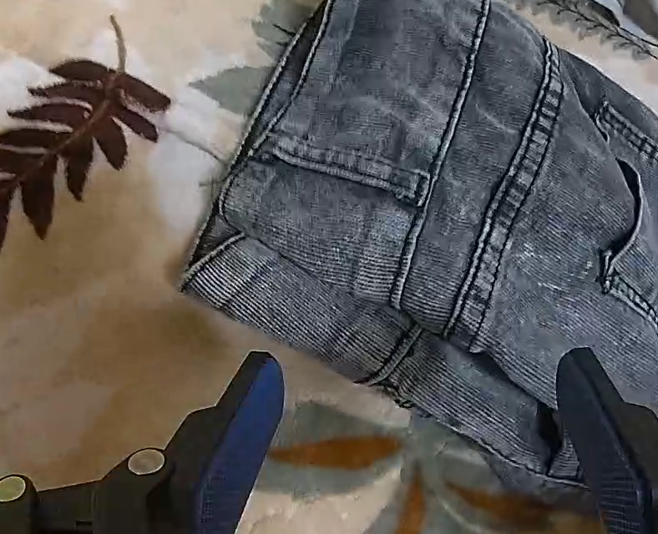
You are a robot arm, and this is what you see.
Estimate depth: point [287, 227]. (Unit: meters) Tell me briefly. The camera is separated from point [287, 227] by 0.203 m.
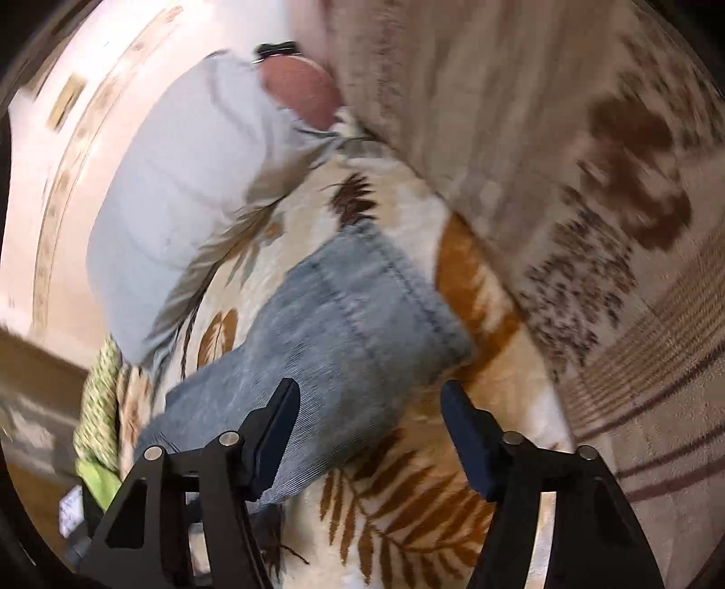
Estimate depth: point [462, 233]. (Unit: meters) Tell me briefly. The camera is separated from point [462, 233] by 0.223 m.
